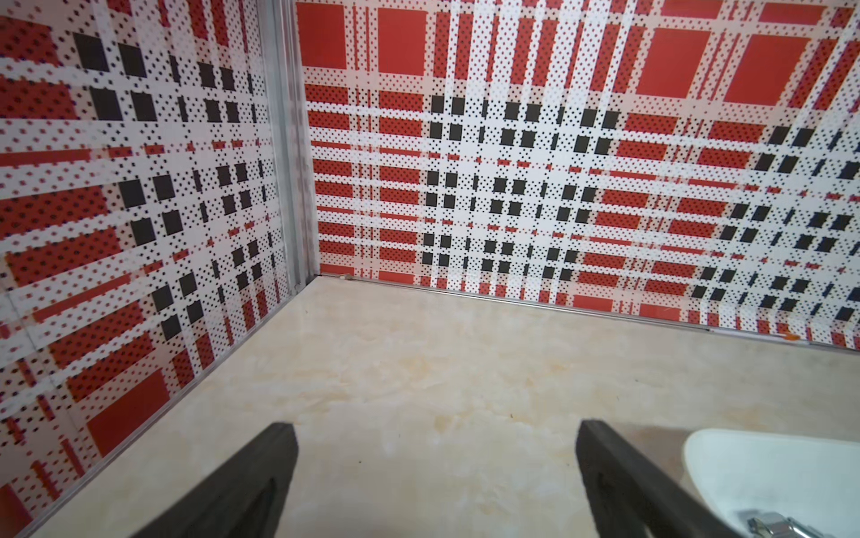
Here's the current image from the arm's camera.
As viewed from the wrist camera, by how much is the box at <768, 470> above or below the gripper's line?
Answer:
Down: 0.140m
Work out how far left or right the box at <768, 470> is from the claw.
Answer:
Right: 0.249m
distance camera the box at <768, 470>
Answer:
About 0.224m
